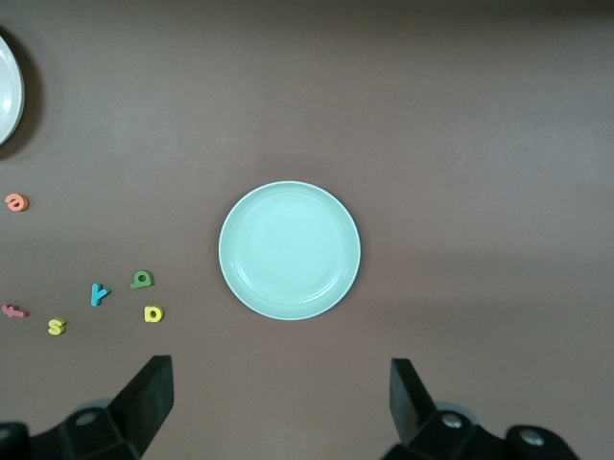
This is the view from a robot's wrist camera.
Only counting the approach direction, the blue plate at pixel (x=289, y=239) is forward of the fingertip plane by 376 mm.
